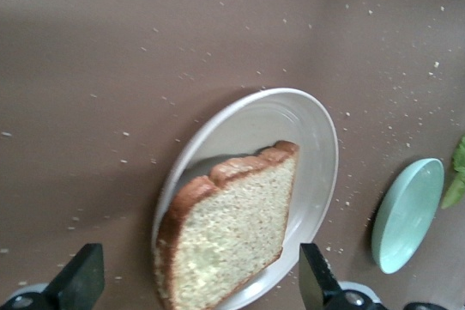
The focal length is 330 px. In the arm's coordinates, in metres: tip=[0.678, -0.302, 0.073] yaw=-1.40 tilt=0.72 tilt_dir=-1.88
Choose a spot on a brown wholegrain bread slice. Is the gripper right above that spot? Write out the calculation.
Brown wholegrain bread slice: at (221, 233)
Going straight down, the gripper lands at: (132, 180)
Gap right in the picture ≈ 0.044 m
Gap up in the picture ≈ -0.042 m
Picture right, in the arm's axes = (cos(yaw), sin(yaw)) = (cos(-1.40), sin(-1.40)) = (0.170, -0.985)
Picture up, in the arm's axes = (-sin(yaw), cos(yaw)) = (0.985, 0.170)
Move = gap right × picture right + gap up × picture up = 0.044 × (0.170, -0.985) + (-0.042) × (0.985, 0.170) = (-0.034, -0.050) m
Goal = tip + move = (0.678, -0.302) + (-0.034, -0.050) = (0.644, -0.352) m
Length of the move = √((-0.034)² + (-0.050)²) = 0.060 m
Lined up (within 0.02 m)? 0.060 ≥ 0.02, so no
